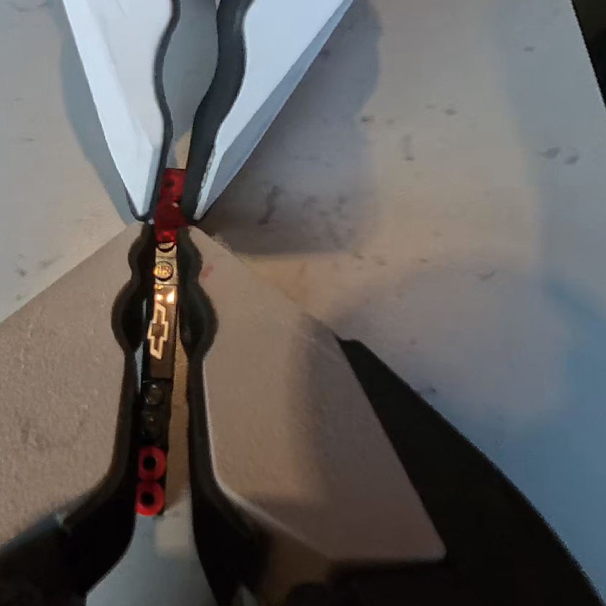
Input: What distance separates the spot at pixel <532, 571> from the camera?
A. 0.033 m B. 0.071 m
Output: B. 0.071 m
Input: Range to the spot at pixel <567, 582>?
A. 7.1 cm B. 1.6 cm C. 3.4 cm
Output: A. 7.1 cm
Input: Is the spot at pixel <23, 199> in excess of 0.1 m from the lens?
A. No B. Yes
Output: B. Yes
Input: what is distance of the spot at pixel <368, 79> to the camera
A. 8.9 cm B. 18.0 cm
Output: B. 18.0 cm
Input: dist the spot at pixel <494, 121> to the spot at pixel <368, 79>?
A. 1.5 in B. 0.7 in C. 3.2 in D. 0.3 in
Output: A. 1.5 in
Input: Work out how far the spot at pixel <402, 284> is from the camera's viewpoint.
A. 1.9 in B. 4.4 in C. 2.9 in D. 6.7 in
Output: D. 6.7 in
